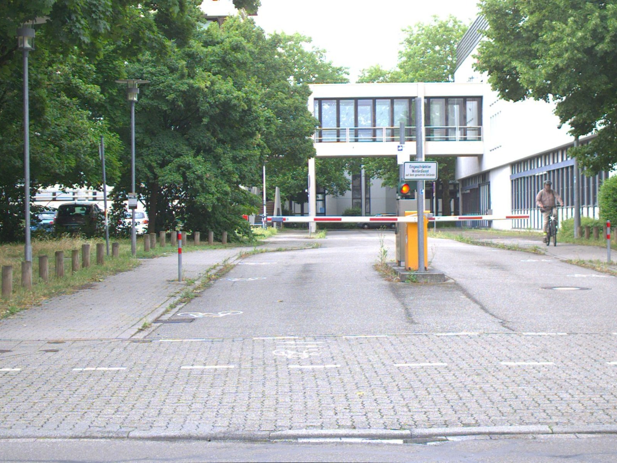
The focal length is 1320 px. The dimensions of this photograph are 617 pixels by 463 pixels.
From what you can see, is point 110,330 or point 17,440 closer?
point 17,440

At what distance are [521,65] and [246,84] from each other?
11.8 m

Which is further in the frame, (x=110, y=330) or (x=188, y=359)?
(x=110, y=330)

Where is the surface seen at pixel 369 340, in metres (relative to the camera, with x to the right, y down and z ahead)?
(0.67, 1.19, 14.54)

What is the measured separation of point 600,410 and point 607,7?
2558 cm

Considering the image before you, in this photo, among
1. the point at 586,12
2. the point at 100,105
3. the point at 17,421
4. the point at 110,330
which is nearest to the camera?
the point at 17,421

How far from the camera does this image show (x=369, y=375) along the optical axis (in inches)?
470

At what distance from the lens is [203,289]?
22.3 m

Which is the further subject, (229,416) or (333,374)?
(333,374)

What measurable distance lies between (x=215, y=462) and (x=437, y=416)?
235 centimetres

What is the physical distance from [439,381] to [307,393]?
54.3 inches

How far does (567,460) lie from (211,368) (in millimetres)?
4795

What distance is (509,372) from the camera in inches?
477

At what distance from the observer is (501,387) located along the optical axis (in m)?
11.2

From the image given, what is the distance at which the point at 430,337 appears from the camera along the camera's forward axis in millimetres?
14712

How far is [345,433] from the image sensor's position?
9.53 m

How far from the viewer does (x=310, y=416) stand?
33.1ft

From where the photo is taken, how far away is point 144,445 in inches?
360

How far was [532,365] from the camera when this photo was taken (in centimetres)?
1251

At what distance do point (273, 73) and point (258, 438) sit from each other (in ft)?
137

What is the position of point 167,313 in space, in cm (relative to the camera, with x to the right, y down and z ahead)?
(-192, 110, 1796)

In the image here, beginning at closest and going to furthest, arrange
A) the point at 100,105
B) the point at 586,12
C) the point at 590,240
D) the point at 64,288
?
the point at 64,288
the point at 586,12
the point at 590,240
the point at 100,105

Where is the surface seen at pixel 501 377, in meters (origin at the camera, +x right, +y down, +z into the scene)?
(1.73, 1.29, 11.84)
